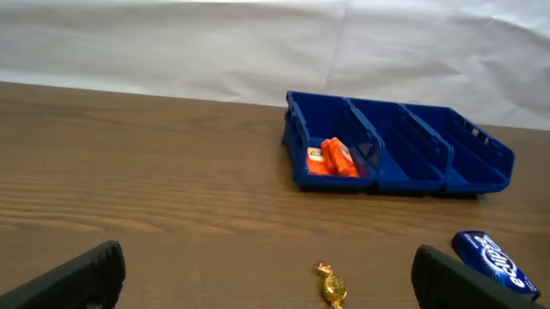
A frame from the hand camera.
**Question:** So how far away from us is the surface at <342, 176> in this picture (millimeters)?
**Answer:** 381

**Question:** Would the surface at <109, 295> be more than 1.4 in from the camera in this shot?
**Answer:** yes

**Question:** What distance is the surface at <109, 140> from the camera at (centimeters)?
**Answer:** 42.7

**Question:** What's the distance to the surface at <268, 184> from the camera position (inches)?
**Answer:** 15.7

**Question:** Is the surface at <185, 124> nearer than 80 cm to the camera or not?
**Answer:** yes

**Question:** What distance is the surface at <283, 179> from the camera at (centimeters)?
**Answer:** 41.8

